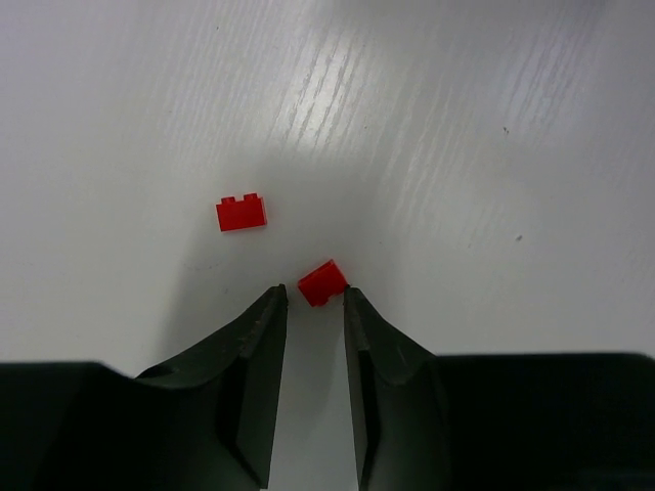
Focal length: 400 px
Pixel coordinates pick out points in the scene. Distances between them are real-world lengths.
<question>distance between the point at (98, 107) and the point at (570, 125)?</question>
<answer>166 millimetres</answer>
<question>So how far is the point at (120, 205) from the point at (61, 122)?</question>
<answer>33 millimetres</answer>
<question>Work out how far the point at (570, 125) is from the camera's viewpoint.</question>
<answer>146 millimetres</answer>
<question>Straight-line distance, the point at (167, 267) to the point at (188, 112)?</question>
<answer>55 millimetres</answer>
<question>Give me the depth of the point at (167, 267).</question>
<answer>144 millimetres</answer>
